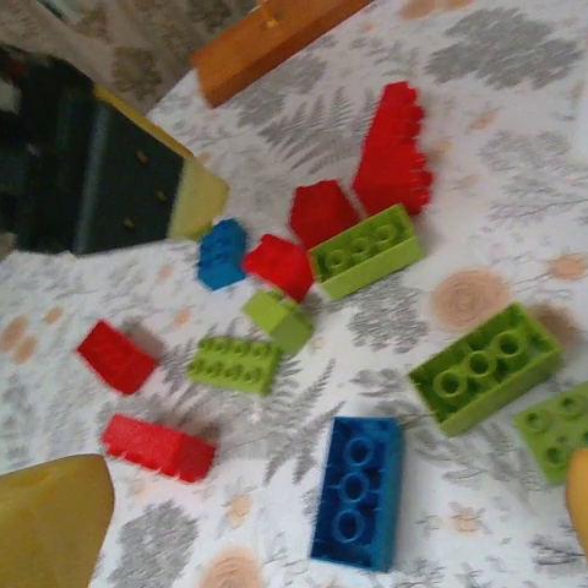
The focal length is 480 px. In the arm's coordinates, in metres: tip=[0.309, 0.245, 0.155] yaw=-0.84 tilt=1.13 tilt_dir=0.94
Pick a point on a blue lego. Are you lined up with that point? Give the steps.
Blue lego: pixel (361, 483)
Going straight down, the gripper lands at: (481, 564)
Error right in the picture ≈ -0.046 m
Error up in the picture ≈ 0.036 m
Picture right, in the arm's axes = (cos(yaw), sin(yaw)) = (cos(-0.84), sin(-0.84)) = (0.667, -0.745)
Picture up, in the arm's axes = (-sin(yaw), cos(yaw)) = (0.745, 0.667)
Move = error right × picture right + error up × picture up = -0.046 × (0.667, -0.745) + 0.036 × (0.745, 0.667) = (-0.004, 0.058) m
Target = tip + move = (0.309, 0.245) + (-0.004, 0.058) = (0.305, 0.303) m
Length of the move = √((-0.004)² + 0.058²) = 0.058 m
Lined up (within 0.02 m)? 0.058 ≥ 0.02, so no
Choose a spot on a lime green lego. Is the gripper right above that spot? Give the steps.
Lime green lego: pixel (381, 245)
Going straight down, the gripper lands at: (481, 564)
Error right in the picture ≈ -0.021 m
Error up in the picture ≈ 0.167 m
Picture right, in the arm's axes = (cos(yaw), sin(yaw)) = (cos(-0.84), sin(-0.84)) = (0.667, -0.745)
Picture up, in the arm's axes = (-sin(yaw), cos(yaw)) = (0.745, 0.667)
Move = error right × picture right + error up × picture up = -0.021 × (0.667, -0.745) + 0.167 × (0.745, 0.667) = (0.110, 0.127) m
Target = tip + move = (0.309, 0.245) + (0.110, 0.127) = (0.419, 0.372) m
Length of the move = √(0.110² + 0.127²) = 0.168 m
Lined up (within 0.02 m)? 0.168 ≥ 0.02, so no
